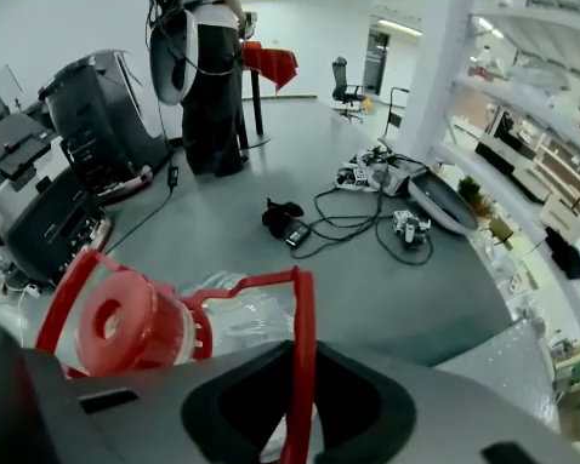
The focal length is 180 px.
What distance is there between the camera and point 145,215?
3.232 feet

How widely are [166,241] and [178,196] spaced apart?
0.398m

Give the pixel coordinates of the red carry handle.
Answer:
[301,349]

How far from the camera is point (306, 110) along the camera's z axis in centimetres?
271.2

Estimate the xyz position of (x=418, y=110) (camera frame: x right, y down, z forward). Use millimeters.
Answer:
(780, -789, 900)

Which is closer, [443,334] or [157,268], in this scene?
[443,334]

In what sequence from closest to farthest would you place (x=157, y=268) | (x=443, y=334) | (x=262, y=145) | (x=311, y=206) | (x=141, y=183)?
(x=443, y=334) < (x=157, y=268) < (x=311, y=206) < (x=141, y=183) < (x=262, y=145)

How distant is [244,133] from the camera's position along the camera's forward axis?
4.856 ft

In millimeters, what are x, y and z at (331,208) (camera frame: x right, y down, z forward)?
(211, -119, 915)

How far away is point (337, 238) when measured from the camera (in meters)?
0.777

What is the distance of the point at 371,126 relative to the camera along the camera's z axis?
319.6 centimetres

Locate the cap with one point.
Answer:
[112,321]

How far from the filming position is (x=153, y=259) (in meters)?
0.749

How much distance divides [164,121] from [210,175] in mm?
1001

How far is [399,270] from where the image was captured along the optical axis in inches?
25.36

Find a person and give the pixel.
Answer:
(203, 59)

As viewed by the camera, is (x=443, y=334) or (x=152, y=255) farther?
(x=152, y=255)

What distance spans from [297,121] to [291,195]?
1.683 metres

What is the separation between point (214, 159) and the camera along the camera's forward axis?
1.154m

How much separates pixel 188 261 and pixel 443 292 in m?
1.069
